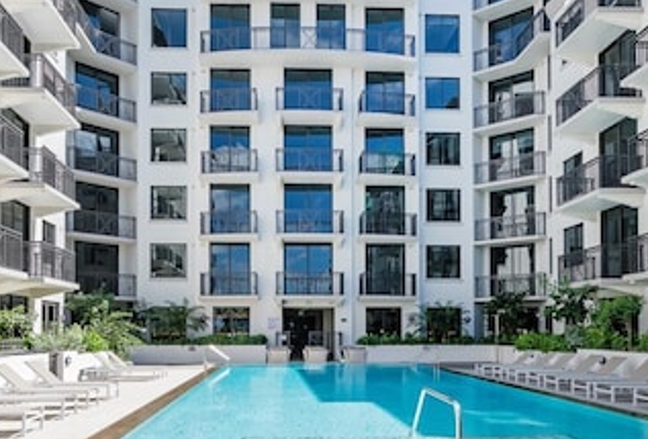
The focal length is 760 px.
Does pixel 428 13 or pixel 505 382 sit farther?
pixel 428 13

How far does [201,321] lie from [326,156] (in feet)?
29.6

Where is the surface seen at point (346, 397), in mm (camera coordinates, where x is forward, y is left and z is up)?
(18052, -545, -4293)

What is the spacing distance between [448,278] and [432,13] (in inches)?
485

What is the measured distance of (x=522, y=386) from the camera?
18.9 m

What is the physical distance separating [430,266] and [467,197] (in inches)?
144

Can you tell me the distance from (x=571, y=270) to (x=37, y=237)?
59.4 feet

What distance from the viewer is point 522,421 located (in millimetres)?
13802

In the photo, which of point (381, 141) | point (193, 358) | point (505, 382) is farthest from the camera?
point (381, 141)

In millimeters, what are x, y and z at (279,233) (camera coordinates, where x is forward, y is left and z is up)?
(33324, 1964, -657)

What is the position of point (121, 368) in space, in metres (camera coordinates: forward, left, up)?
(21.89, 5.92, -4.37)

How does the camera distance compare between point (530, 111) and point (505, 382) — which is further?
point (530, 111)

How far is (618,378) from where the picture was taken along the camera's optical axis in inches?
658

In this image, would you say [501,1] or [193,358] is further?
[501,1]

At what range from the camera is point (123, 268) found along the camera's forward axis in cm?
3392

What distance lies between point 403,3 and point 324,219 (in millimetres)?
10517

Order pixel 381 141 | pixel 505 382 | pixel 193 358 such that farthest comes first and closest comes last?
1. pixel 381 141
2. pixel 193 358
3. pixel 505 382

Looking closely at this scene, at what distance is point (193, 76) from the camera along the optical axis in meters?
34.8

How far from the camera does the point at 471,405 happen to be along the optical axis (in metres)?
16.6

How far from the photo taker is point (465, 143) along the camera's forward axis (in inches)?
1406

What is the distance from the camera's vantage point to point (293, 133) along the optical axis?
34.7 m

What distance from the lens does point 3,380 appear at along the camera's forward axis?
49.5ft

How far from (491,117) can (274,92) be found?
32.5 ft
